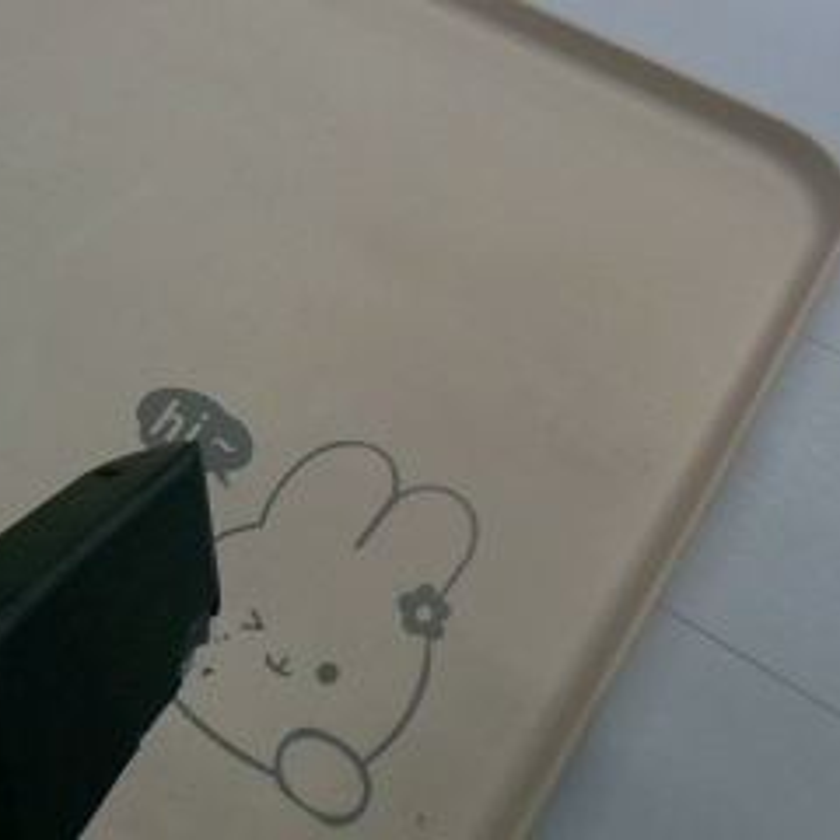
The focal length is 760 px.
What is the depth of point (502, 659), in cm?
16.8
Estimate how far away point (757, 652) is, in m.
0.17
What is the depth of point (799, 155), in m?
0.25
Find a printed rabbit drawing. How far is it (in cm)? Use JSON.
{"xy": [351, 558], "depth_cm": 17.6}
